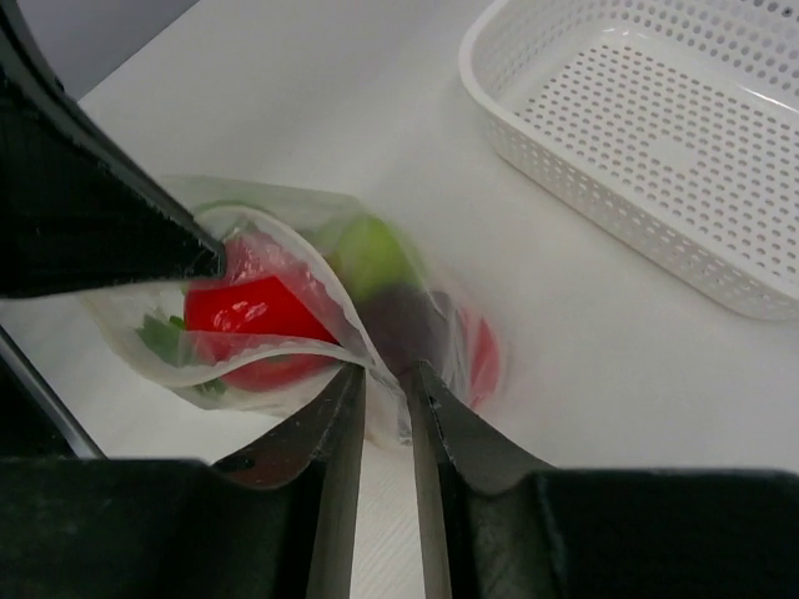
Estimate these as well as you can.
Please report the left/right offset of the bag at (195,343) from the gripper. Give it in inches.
left 3.1 in
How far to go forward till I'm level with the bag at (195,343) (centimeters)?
3.6 cm
